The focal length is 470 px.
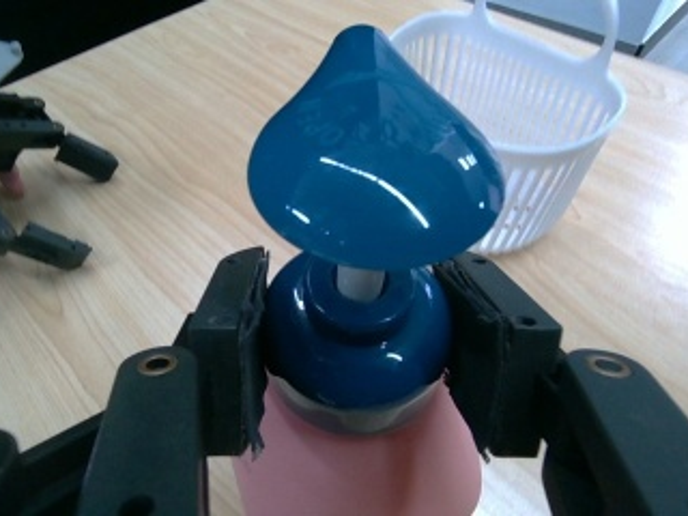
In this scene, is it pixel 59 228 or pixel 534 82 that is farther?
pixel 59 228

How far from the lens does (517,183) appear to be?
0.776ft

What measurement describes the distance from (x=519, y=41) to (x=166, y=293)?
25.9 centimetres

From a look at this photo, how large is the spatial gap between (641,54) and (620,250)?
162.0cm

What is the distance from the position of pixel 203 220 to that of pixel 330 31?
0.278 m

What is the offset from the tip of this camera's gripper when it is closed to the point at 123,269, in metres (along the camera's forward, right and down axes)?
(0.181, -0.144, 0.001)

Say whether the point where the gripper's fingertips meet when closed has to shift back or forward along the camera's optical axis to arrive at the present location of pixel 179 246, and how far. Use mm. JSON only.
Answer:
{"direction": "forward", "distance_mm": 193}

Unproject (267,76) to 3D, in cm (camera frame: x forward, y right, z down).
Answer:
(43.2, -7.2, -17.0)

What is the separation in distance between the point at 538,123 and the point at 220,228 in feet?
0.702

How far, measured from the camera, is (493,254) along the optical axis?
11.68 inches

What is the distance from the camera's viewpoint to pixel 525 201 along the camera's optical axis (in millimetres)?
251

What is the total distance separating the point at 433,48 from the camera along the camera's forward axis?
1.025 feet

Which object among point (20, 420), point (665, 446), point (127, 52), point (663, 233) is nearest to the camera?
point (665, 446)

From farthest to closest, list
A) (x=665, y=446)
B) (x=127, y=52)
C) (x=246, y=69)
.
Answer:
(x=127, y=52) → (x=246, y=69) → (x=665, y=446)

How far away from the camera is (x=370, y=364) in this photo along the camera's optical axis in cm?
7.3

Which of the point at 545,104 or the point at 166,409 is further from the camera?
the point at 545,104

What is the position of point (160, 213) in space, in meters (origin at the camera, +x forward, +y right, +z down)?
(0.324, -0.131, -0.031)

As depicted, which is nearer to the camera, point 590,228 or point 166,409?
point 166,409

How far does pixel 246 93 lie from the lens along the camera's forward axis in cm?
41.6

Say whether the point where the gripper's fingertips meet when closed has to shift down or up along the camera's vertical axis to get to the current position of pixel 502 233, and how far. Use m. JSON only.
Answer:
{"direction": "up", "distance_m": 0.021}

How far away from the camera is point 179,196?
1.100 ft

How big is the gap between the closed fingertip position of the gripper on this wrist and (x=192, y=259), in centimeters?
21.1

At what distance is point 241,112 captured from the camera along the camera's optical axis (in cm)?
39.7

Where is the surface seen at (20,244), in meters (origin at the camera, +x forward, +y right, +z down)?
(0.260, -0.190, -0.008)

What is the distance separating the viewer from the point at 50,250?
27.0 centimetres

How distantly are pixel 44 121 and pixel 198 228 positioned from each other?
13.2 cm

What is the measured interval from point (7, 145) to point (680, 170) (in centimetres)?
46.2
